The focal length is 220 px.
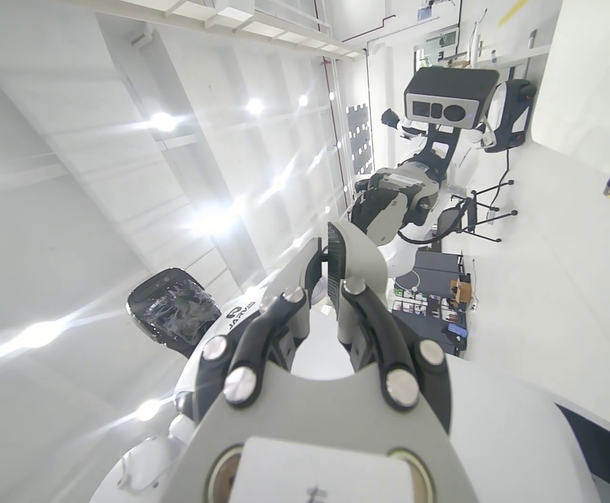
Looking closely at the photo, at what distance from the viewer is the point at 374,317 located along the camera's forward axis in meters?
0.077

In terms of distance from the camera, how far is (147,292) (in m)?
0.548

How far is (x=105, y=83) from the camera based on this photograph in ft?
10.457

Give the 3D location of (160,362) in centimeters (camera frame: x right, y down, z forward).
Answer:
(-290.4, 227.8, 380.2)

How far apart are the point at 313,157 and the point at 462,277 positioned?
5166mm

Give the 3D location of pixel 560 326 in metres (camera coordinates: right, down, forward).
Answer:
(1.690, 0.653, 1.514)

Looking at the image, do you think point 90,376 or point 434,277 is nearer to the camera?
point 90,376

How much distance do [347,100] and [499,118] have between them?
5.869 m

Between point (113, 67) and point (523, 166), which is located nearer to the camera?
point (523, 166)

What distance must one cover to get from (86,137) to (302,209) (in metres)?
4.466

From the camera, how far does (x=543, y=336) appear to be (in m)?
1.703

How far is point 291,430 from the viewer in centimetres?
5.2

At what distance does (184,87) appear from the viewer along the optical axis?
3.906 meters

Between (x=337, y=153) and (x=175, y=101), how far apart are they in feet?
15.884

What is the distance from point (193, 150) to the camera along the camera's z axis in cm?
416.8

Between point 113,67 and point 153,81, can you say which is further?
point 153,81

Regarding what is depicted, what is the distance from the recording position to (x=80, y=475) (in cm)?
303.7
